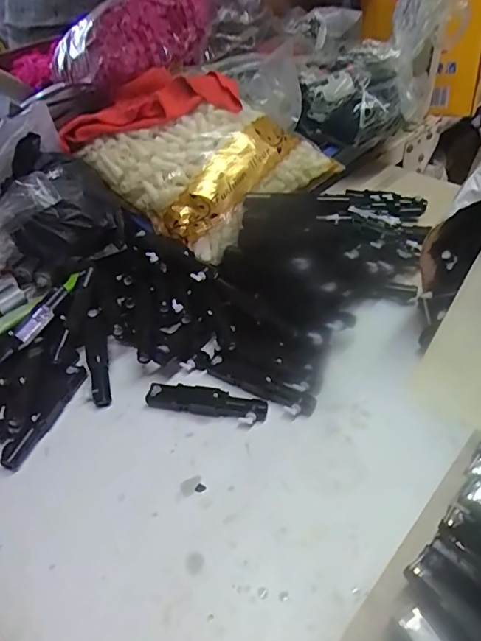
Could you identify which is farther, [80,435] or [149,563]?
[80,435]

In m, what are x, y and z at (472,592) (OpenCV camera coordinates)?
(0.153, 0.180, 0.314)

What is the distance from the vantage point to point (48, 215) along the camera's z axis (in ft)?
1.665

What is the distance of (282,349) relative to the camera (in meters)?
0.505

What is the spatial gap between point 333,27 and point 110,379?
2.135 ft

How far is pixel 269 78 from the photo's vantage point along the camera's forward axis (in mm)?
626

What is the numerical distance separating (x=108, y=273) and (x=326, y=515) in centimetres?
36.1

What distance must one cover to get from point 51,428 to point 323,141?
1.813 ft

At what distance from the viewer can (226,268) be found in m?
0.572

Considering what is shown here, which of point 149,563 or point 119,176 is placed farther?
point 119,176

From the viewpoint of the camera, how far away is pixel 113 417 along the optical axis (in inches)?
18.99

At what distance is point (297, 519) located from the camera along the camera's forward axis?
397 millimetres

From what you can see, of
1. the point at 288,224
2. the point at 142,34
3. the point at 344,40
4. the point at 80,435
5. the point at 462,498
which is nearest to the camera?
the point at 462,498

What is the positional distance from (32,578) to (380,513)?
28.2 cm

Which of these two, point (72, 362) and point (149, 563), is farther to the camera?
point (72, 362)

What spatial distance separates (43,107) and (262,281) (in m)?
0.337

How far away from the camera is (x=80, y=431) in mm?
473

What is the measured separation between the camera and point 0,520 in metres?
0.408

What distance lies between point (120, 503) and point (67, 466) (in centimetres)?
7.1

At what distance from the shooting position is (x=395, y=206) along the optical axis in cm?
66.7

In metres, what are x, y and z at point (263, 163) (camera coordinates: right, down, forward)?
(0.026, -0.185, 0.559)

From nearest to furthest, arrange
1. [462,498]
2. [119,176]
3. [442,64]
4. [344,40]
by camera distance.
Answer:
1. [462,498]
2. [119,176]
3. [344,40]
4. [442,64]

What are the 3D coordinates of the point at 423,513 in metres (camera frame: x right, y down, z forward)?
(0.151, 0.160, 0.392)
